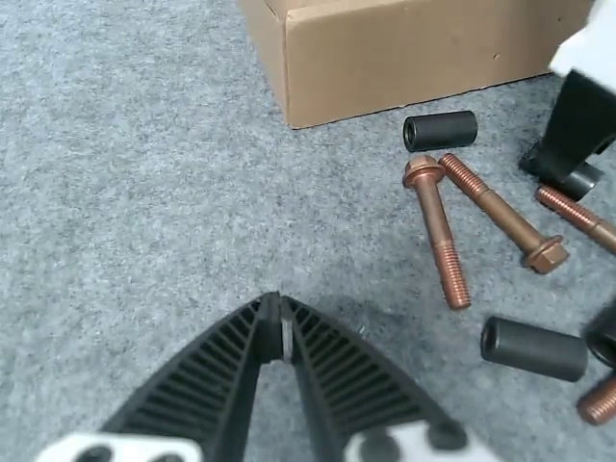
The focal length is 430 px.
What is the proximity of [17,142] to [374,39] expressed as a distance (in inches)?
7.67

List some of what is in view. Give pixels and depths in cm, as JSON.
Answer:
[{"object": "spare bolt", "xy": [438, 232], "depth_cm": 19.9}]

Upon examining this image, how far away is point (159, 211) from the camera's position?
214mm

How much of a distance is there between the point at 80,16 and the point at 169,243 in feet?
0.644

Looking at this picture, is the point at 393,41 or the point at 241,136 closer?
the point at 393,41

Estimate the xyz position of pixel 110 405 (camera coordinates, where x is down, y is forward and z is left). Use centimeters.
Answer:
(6.7, 16.9, 7.6)

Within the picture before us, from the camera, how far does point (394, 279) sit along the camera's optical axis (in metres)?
0.197

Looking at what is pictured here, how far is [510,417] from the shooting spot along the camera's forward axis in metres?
0.169

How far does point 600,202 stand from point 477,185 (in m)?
0.065

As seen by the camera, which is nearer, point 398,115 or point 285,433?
point 285,433

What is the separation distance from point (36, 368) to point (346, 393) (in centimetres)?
14.6

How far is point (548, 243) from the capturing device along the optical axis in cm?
19.0

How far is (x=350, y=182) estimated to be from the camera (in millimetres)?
224

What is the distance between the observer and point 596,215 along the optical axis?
206mm

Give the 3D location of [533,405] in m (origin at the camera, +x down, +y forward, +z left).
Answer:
(0.068, 0.171, -0.089)

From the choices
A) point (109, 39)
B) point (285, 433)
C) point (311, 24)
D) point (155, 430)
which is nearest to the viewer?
point (155, 430)

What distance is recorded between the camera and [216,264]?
20.0cm

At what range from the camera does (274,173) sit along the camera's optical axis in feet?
0.744
